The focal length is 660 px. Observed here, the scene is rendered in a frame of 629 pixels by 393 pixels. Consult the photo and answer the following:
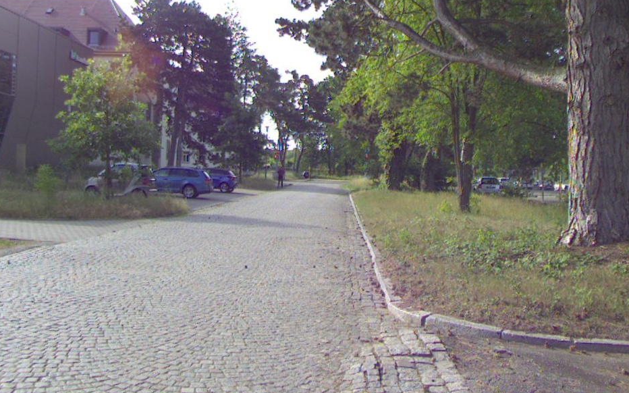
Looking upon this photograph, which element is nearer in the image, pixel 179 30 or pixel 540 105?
pixel 540 105

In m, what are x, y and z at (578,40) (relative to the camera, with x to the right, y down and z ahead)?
(3.79, -2.17, 9.65)

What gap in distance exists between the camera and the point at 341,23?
590 inches

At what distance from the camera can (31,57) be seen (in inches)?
1670

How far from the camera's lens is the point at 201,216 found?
18.4m

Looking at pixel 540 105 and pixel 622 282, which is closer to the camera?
pixel 622 282

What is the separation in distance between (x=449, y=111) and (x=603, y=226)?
1226cm

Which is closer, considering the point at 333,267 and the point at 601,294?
the point at 601,294

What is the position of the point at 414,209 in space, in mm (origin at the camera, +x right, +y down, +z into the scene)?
(2861, 353, 19242)

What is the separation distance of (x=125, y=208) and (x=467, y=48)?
10.6 m

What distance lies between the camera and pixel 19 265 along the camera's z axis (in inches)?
350

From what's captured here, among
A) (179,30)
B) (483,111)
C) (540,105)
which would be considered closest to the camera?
(483,111)

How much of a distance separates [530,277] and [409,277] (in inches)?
58.2

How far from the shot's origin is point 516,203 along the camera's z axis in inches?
908

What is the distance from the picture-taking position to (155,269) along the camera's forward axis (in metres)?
9.16

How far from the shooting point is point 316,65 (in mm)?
18013

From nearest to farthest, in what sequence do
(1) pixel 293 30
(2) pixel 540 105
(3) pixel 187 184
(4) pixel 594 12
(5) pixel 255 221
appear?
(4) pixel 594 12
(5) pixel 255 221
(2) pixel 540 105
(3) pixel 187 184
(1) pixel 293 30

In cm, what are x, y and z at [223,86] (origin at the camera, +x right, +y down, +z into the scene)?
(-852, -998, 6161)

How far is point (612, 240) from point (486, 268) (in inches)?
81.8

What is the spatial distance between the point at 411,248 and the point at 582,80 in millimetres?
3539

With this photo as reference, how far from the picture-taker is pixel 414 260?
32.3 feet

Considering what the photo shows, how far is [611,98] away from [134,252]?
7502 millimetres

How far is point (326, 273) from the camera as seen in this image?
377 inches
